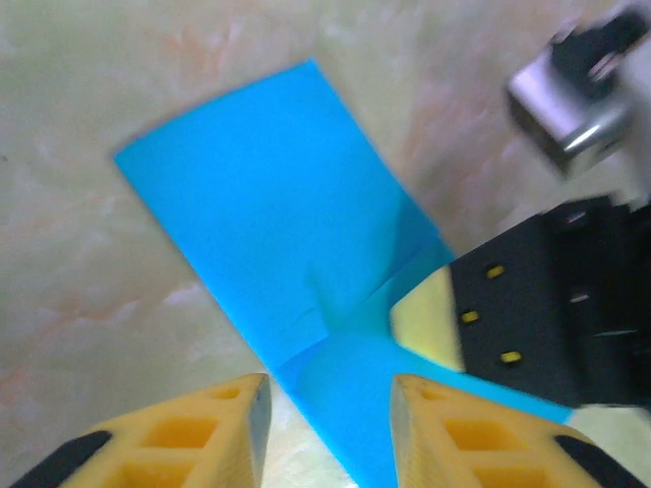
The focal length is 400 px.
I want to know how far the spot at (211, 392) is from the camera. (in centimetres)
8.0 centimetres
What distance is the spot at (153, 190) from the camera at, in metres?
0.152 metres
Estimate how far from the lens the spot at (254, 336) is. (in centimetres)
15.2 centimetres
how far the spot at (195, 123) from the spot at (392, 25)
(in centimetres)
11.8 centimetres
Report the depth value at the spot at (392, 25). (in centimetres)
20.8 centimetres
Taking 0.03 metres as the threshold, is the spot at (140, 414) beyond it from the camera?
yes
